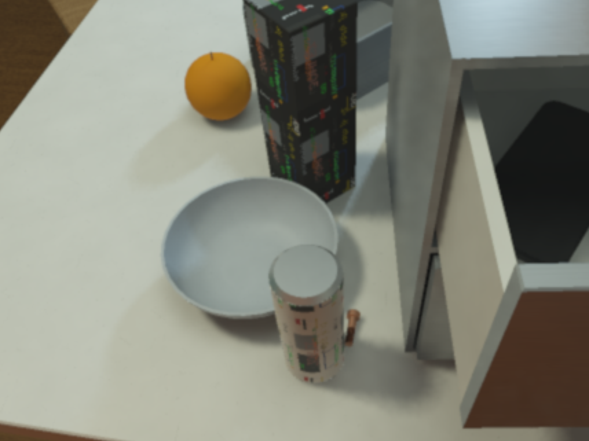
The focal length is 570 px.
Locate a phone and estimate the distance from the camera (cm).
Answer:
(560,179), 39.9 cm

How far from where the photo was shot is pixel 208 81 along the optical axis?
669mm

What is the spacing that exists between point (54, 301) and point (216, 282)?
0.521 feet

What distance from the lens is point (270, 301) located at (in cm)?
53.7

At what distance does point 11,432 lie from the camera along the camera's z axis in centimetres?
50.5

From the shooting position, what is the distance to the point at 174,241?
1.836 ft

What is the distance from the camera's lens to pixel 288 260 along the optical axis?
0.408 m

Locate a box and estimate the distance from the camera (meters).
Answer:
(306, 81), 0.492 meters

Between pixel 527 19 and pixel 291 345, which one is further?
pixel 291 345

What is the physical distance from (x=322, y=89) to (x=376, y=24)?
1.235ft

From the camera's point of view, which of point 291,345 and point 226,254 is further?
point 226,254

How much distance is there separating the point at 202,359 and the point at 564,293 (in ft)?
1.227

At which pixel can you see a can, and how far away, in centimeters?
[310, 311], 39.2 centimeters

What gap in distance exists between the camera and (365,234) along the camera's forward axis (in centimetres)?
58.9

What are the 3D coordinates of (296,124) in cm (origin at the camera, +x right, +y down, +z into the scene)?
(0.2, -8.6, 52.1)

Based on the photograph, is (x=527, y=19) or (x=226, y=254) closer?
(x=527, y=19)

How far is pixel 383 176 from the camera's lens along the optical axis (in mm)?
641

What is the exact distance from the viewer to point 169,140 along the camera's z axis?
70.7 centimetres

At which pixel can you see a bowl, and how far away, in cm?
(240, 242), 59.0 cm

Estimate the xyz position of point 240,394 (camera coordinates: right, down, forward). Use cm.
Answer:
(-4.7, 15.0, 48.5)

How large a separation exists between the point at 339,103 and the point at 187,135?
24.6cm
